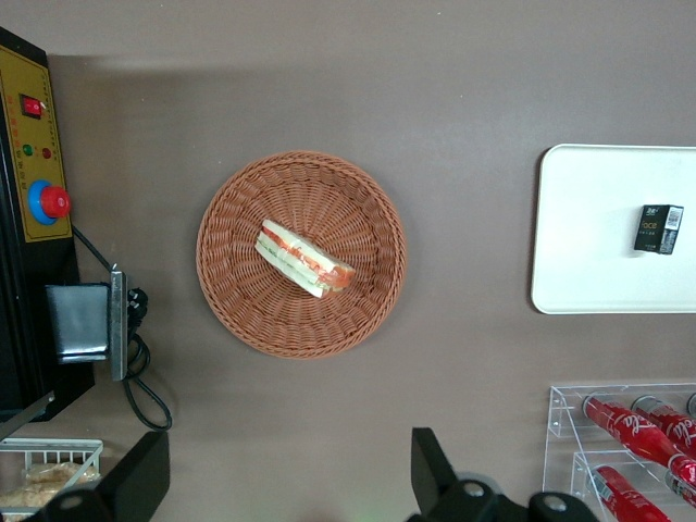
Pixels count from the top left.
the surface at (415, 149) depth value: 63.1cm
the surface at (220, 501) depth value: 70.1cm
the surface at (476, 257) depth value: 66.2cm
the surface at (81, 435) depth value: 67.0cm
the surface at (628, 222) depth value: 66.4cm
the surface at (136, 199) depth value: 61.9cm
